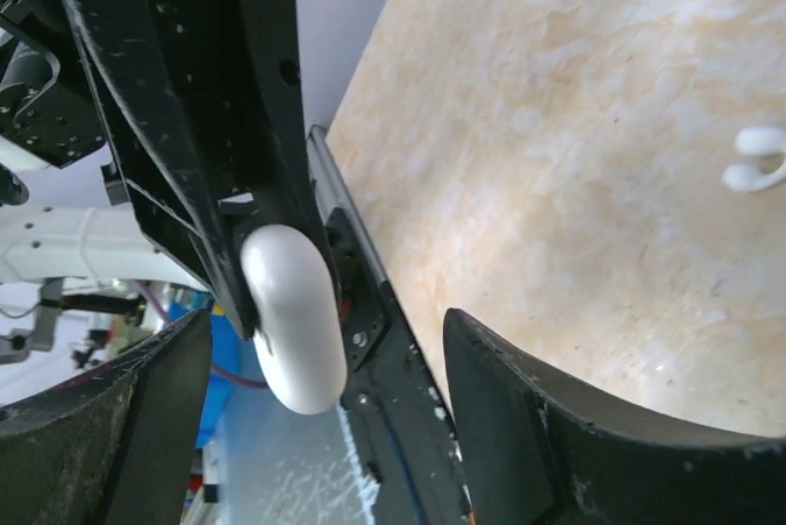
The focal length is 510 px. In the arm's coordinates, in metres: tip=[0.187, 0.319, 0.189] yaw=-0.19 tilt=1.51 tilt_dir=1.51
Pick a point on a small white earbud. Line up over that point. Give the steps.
Small white earbud: pixel (767, 140)
Spot straight below the gripper: (328, 318)
Gap right in the picture ≈ 0.075 m
Gap up in the picture ≈ 0.085 m
Picture right, in the arm's axes = (cos(yaw), sin(yaw)) = (cos(-0.19), sin(-0.19)) = (0.982, -0.189)
Picture up, in the arm's axes = (-sin(yaw), cos(yaw)) = (0.189, 0.982)
Move = gap right × picture right + gap up × picture up = 0.075 × (0.982, -0.189) + 0.085 × (0.189, 0.982) = (0.090, 0.069) m
Target = tip + move = (0.187, 0.319) + (0.090, 0.069) = (0.277, 0.388) m
Distance to move = √(0.090² + 0.069²) = 0.113 m
Lined up to begin with (within 0.02 m)? 0.113 ≥ 0.02, so no
